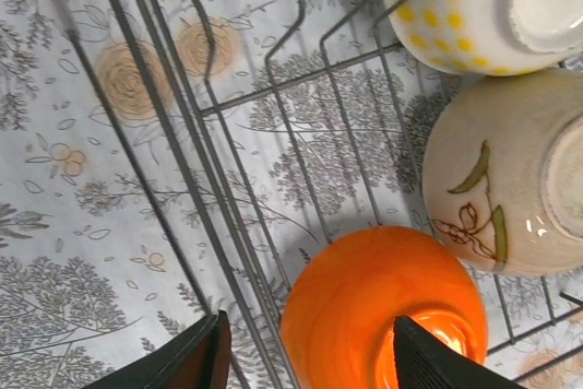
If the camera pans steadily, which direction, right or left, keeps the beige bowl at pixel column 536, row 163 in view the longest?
right
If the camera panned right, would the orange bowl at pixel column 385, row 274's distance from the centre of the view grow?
no
